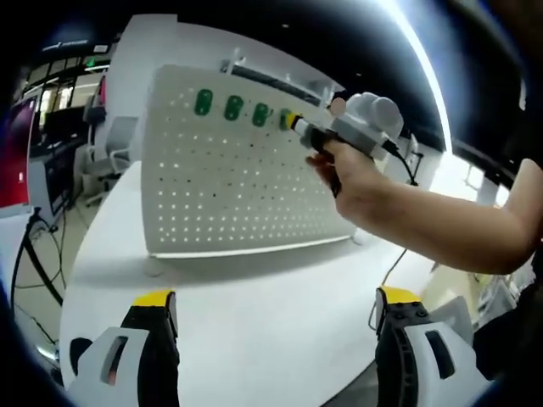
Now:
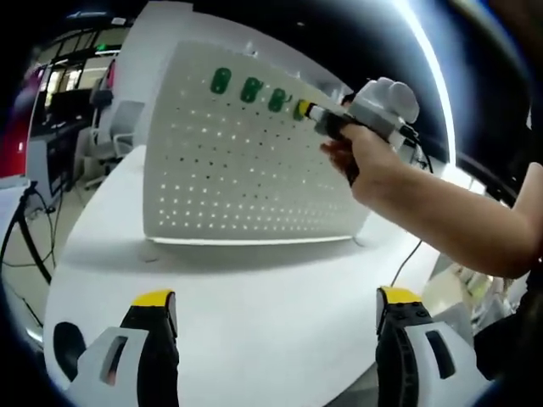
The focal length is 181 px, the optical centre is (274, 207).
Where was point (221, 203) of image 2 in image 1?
[216, 217]
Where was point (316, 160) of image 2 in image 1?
[304, 169]
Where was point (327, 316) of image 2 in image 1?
[326, 317]
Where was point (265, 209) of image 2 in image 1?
[259, 219]
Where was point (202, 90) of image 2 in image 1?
[186, 113]
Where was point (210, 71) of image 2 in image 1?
[193, 94]
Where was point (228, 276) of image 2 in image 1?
[228, 285]
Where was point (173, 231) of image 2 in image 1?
[174, 246]
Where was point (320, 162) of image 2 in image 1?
[308, 171]
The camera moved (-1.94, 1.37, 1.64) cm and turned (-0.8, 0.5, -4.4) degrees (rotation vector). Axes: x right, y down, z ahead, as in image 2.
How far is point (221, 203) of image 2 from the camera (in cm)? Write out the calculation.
In image 1: (216, 217)
Lens distortion: small
Corrected for the turn = (216, 217) rotated by (0.8, -0.5, 4.4) degrees = (214, 210)
Parallax in x = 214 − 221 = -7 px, too small to triangulate
Depth ≈ 33.5 cm
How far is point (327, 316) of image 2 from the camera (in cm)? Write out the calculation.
In image 1: (326, 317)
Lens distortion: too large to triangulate
Depth ≈ 29.8 cm
